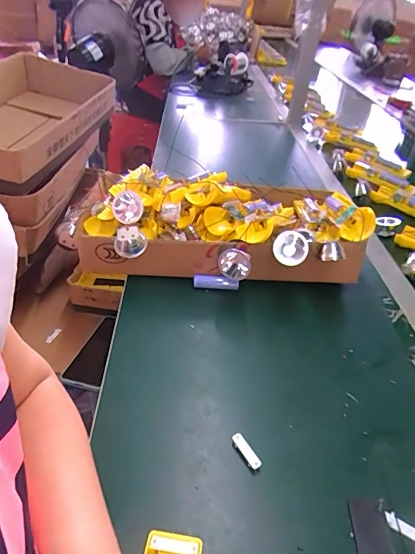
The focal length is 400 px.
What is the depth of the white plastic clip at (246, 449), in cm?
38.7
